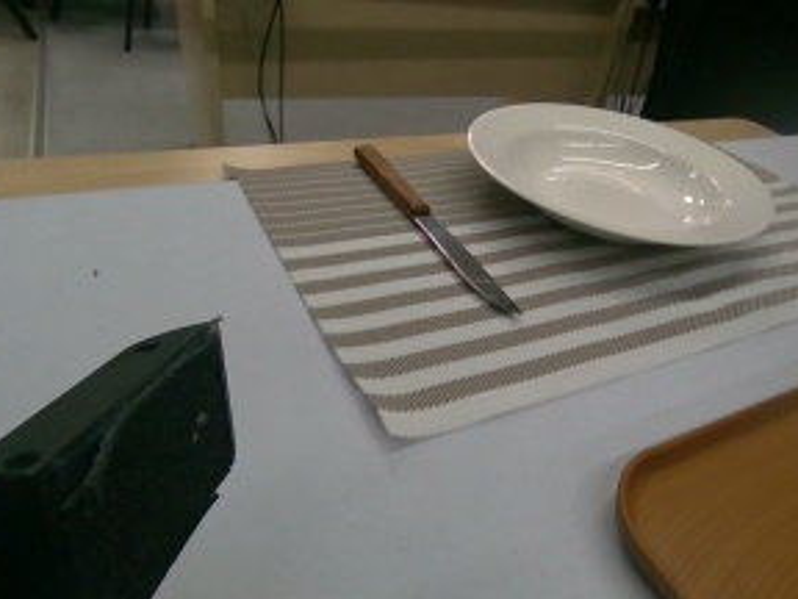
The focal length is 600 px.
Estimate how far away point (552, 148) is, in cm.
46.2
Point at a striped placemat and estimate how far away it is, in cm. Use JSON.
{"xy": [633, 306], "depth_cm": 33.8}
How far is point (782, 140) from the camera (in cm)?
63.6
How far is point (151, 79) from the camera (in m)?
2.363
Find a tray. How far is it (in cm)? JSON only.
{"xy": [793, 586], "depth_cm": 20.8}
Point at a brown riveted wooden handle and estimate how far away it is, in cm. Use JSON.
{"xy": [369, 159], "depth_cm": 42.3}
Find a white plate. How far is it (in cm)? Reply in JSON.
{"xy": [633, 181], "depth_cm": 46.0}
